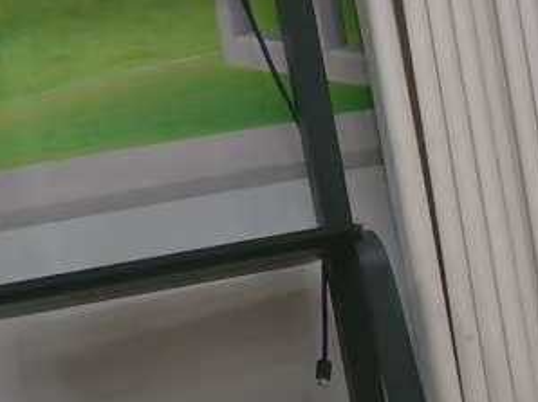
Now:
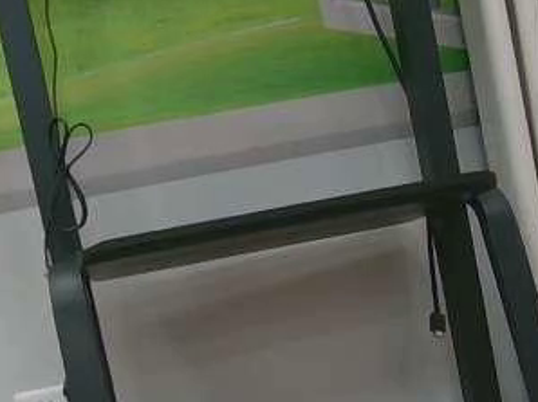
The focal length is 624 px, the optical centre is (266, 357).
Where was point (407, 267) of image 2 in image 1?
[307, 308]
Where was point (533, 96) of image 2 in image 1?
[427, 139]
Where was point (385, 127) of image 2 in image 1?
[288, 165]
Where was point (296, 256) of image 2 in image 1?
[192, 296]
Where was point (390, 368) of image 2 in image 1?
out of view
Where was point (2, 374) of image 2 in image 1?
out of view
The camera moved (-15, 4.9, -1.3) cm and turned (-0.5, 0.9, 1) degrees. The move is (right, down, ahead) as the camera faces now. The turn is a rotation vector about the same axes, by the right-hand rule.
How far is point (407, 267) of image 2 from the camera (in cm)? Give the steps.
Match in image 1: (307, 308)
Lens distortion: small
With the camera's turn undone = (307, 308) rotated by (0.5, -0.9, -1) degrees = (296, 302)
Parallax in x = 296 - 407 = -111 px
Pixels from centre = 296 - 266 = 30 px
Depth = (focal length * move right - pixels from centre * move ahead) / parallax = (624 * (-15) - 30 * (-1.3)) / (-111) = (-9360 - (-39)) / (-111) = -9321 / (-111) = 84.0 cm
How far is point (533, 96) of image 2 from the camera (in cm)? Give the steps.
Match in image 1: (427, 139)
Lens distortion: small
With the camera's turn undone = (427, 139) rotated by (0.5, -0.9, -1) degrees = (413, 131)
Parallax in x = 413 - 533 = -120 px
Pixels from centre = 413 - 266 = 147 px
Depth = (focal length * move right - pixels from centre * move ahead) / parallax = (624 * (-15) - 147 * (-1.3)) / (-120) = (-9360 - (-191.1)) / (-120) = -9168.9 / (-120) = 76.4 cm
